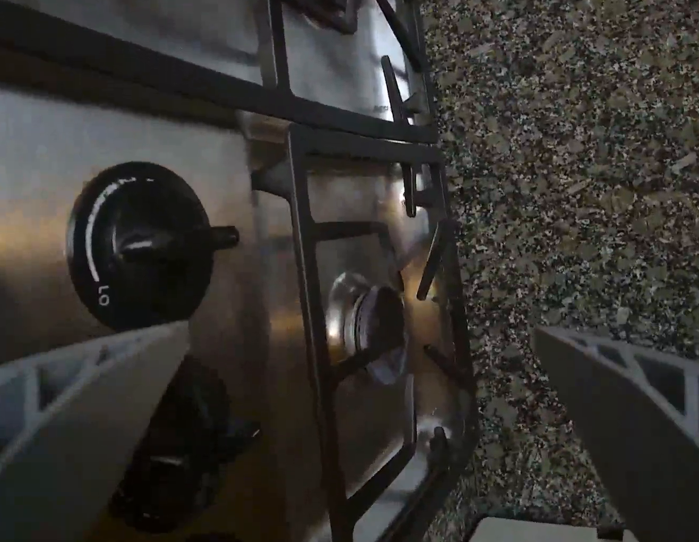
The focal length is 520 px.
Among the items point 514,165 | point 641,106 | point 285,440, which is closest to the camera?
point 285,440

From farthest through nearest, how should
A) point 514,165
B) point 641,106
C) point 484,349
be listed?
point 484,349 → point 514,165 → point 641,106

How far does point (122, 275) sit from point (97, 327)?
0.78 inches

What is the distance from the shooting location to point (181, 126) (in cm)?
22.4

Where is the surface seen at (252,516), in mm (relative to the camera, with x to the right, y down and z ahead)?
(-44, 114, 244)

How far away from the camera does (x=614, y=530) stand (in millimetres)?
487

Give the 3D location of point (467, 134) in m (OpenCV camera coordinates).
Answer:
(0.121, -0.137, 0.514)

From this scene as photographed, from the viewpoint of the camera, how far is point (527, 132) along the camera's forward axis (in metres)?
0.486

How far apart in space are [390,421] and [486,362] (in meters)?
0.205

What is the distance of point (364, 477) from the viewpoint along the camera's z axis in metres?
0.319

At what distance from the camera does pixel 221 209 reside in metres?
0.241

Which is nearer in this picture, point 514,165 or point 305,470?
point 305,470

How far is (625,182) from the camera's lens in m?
0.448

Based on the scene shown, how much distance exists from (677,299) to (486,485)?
0.882ft

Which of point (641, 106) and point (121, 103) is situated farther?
point (641, 106)

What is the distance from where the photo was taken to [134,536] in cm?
18.8

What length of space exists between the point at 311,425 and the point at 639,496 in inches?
8.76

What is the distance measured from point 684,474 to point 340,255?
0.838 ft

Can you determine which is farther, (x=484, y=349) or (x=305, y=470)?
(x=484, y=349)

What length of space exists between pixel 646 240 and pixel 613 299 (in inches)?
2.44

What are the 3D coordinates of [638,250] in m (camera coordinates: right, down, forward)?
(0.261, -0.013, 0.450)

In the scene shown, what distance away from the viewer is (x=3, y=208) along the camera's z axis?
15.6cm

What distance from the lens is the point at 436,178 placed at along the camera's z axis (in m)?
0.455
